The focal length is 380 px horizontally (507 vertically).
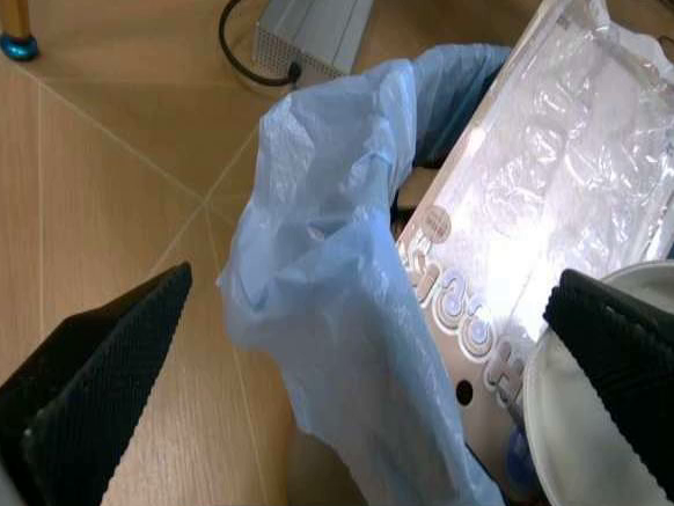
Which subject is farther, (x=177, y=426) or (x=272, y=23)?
(x=272, y=23)

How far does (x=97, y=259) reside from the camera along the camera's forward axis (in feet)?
1.106

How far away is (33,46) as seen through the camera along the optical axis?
402mm

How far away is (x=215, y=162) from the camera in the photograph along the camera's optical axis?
16.72 inches

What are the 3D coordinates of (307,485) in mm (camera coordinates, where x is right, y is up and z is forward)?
(-24, -141, 300)

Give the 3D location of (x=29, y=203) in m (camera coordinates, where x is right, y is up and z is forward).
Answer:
(-0.279, 0.034, 0.340)

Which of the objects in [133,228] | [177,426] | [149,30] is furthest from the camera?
[149,30]

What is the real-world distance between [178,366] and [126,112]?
23.3 cm

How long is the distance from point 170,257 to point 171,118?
14.1 centimetres

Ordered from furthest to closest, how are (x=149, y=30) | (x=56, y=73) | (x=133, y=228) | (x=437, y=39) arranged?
(x=437, y=39)
(x=149, y=30)
(x=56, y=73)
(x=133, y=228)

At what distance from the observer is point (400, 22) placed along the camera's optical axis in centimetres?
70.1

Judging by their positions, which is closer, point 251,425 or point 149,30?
point 251,425

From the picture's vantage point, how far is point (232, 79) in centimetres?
49.1

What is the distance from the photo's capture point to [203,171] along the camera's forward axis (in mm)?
413

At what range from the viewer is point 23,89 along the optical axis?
1.274ft

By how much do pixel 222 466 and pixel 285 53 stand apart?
383 millimetres

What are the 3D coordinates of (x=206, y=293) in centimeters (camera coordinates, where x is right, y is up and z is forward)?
(-12.3, -2.9, 35.5)

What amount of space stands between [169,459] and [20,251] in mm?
188

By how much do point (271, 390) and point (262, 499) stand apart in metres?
0.067

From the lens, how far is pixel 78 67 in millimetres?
422

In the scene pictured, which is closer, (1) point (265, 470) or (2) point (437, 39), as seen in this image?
(1) point (265, 470)

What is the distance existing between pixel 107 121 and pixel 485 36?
73.7 cm

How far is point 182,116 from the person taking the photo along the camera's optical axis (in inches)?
17.25
